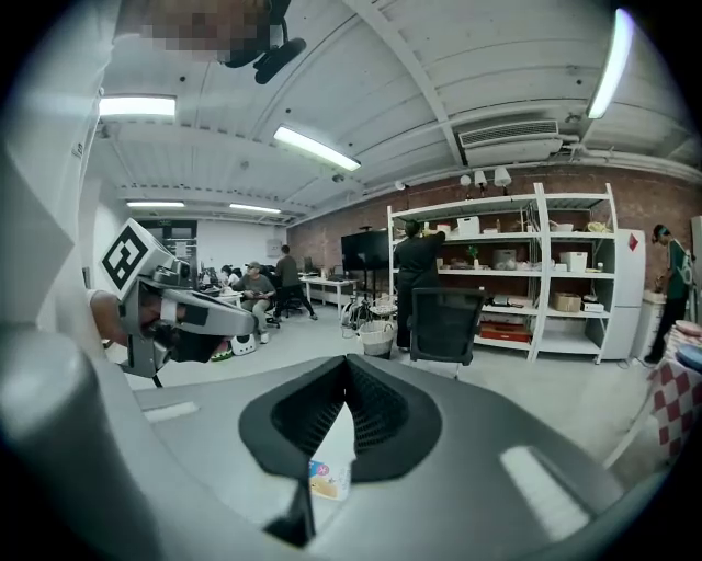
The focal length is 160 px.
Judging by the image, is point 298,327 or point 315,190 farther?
point 315,190

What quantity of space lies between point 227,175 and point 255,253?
9.616 ft

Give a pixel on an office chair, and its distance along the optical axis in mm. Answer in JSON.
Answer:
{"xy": [445, 322], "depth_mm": 1046}

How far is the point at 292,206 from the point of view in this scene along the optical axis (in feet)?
13.312

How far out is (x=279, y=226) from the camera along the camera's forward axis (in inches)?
210.38

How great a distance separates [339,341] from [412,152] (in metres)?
3.023

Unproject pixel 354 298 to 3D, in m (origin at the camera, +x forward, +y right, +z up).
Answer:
(2.970, 0.104, -0.417)

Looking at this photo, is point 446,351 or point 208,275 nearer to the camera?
point 446,351

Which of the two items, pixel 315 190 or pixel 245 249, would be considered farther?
pixel 245 249

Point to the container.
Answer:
(326, 480)

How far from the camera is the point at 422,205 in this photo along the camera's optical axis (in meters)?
2.538

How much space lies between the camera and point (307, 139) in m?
1.415

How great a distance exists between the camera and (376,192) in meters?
2.998

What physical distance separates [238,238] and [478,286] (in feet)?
19.708

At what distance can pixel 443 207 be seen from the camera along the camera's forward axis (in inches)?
71.58

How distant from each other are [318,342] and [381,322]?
3.118ft

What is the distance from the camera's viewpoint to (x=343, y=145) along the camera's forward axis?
1.976m

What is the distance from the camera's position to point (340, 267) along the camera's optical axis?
3.498 meters

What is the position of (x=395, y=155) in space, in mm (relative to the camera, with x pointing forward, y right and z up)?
(2185, 716, 1865)
